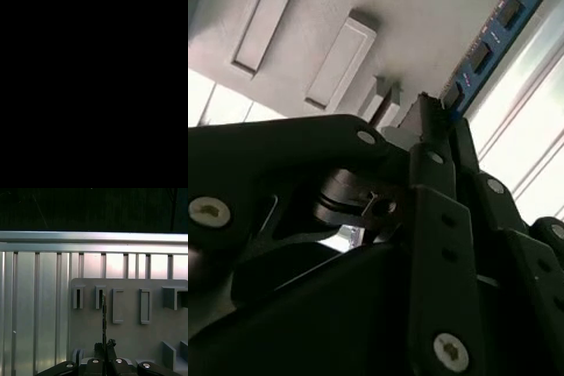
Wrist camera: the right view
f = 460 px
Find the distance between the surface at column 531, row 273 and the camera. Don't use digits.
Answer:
nine centimetres
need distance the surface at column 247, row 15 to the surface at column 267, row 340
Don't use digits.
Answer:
twenty-one centimetres
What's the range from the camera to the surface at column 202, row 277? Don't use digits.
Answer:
seven centimetres
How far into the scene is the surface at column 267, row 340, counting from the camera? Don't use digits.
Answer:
six centimetres
